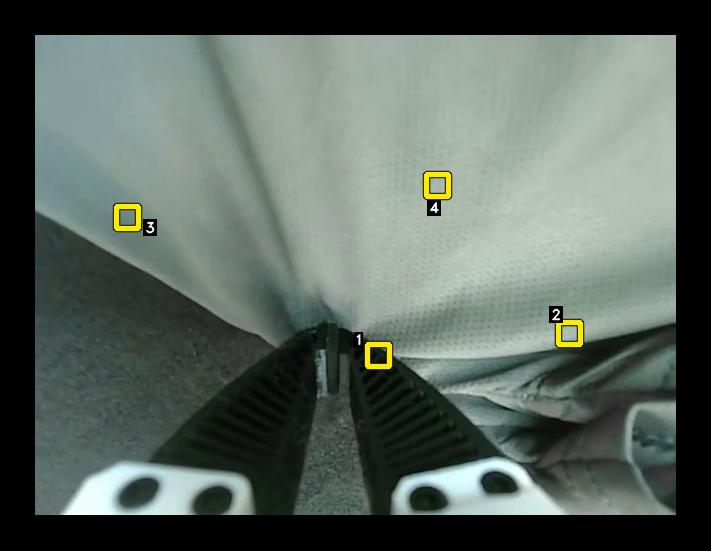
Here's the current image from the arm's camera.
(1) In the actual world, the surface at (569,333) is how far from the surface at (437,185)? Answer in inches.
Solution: 2.7 in
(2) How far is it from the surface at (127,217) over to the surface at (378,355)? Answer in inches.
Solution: 3.6 in
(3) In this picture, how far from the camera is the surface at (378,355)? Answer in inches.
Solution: 5.2 in
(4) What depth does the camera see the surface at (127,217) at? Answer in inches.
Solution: 5.8 in
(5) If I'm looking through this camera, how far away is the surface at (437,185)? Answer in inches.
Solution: 5.6 in
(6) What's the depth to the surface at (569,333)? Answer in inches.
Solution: 6.1 in
